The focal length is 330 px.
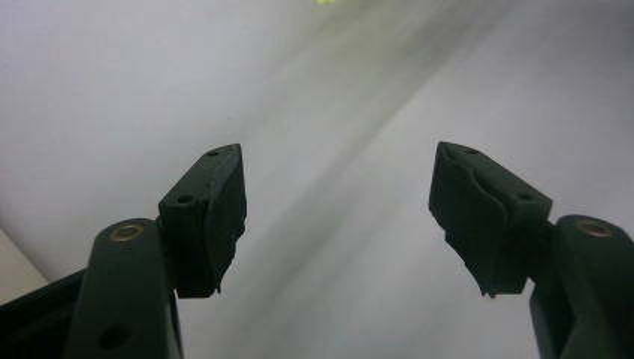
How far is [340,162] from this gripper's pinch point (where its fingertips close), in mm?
62

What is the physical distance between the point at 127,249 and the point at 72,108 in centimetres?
14.5

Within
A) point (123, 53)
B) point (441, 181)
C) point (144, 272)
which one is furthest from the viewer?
point (123, 53)

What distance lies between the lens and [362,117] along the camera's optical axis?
0.17 m

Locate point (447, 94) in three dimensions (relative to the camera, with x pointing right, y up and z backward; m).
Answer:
(0.072, 0.047, -0.179)

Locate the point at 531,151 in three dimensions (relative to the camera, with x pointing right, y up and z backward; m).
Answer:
(0.116, 0.015, -0.175)

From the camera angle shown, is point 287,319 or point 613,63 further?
point 613,63

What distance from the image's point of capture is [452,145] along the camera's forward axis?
0.10m

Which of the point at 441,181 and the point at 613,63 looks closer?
the point at 441,181

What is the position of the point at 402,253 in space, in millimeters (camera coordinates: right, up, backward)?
(43, -37, -161)

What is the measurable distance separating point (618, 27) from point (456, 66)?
0.10m

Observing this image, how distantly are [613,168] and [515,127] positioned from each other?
0.186ft

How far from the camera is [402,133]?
0.570 feet

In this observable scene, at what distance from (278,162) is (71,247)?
10.8cm

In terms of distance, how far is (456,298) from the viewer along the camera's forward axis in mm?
158

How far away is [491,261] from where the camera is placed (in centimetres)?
7.9

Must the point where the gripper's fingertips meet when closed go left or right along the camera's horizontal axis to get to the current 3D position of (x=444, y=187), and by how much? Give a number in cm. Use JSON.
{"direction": "right", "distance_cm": 3.4}

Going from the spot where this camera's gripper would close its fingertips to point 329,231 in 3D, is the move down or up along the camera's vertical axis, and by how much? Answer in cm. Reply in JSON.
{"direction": "down", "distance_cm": 3.0}

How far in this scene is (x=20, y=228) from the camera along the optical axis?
6.14 inches

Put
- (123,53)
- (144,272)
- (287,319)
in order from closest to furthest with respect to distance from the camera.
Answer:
(144,272) < (287,319) < (123,53)

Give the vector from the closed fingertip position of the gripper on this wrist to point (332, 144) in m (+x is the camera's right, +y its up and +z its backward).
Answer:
(0.003, 0.014, -0.063)

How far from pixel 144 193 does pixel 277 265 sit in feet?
0.25

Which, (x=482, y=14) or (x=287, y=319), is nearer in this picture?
(x=287, y=319)

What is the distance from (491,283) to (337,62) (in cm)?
13.9

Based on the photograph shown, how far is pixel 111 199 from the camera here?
0.527 feet

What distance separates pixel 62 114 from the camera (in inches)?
6.61

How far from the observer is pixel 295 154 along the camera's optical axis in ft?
0.56
